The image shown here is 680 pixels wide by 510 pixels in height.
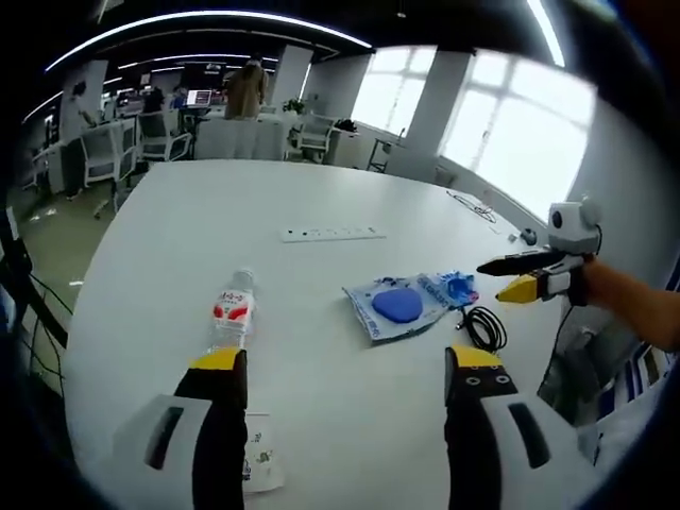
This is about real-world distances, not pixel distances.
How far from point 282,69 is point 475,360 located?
6342 millimetres

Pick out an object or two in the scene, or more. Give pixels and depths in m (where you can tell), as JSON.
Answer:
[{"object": "crinkled bright-blue wrapper", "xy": [459, 285], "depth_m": 0.489}, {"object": "small white printed sachet", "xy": [257, 468]}, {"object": "counter", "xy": [159, 213], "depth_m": 0.405}, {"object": "clear plastic water bottle", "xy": [231, 319]}, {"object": "coiled black cable", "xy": [485, 327]}, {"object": "long white power strip", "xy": [326, 231], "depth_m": 0.544}]

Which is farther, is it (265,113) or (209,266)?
(265,113)

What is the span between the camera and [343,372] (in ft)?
0.888

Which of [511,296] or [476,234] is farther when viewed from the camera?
[476,234]

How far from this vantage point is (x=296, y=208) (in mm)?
597

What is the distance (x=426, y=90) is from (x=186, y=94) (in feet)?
11.157

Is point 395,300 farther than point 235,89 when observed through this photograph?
No

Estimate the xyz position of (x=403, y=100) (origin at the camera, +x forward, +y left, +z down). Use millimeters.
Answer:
(2973, -936, -2501)

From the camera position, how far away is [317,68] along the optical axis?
495.8cm

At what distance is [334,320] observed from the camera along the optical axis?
338 millimetres

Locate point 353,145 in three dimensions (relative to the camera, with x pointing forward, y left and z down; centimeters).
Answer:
(323.5, -11.1, -169.2)

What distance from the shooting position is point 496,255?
790 mm

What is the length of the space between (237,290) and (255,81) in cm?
261.5

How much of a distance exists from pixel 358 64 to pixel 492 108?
132.55 inches

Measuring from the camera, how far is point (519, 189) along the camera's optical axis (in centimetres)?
180.0

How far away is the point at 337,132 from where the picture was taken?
303.3 centimetres

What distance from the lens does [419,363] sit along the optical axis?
0.308m
